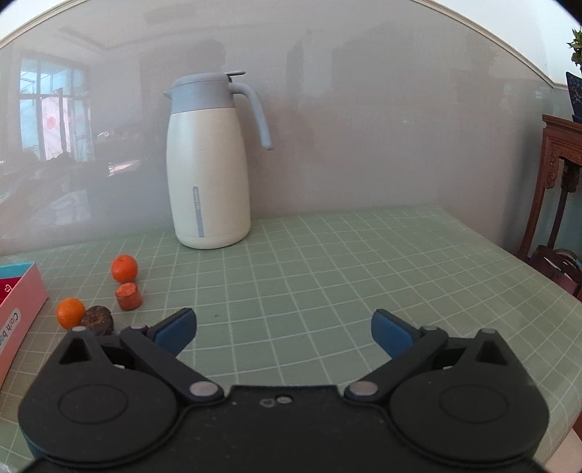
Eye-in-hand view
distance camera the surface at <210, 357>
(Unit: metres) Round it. 0.23
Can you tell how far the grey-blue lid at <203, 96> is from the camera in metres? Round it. 0.32
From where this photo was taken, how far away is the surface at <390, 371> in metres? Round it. 0.06
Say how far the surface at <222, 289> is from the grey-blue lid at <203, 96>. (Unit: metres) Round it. 0.26
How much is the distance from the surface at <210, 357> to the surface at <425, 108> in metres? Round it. 0.64
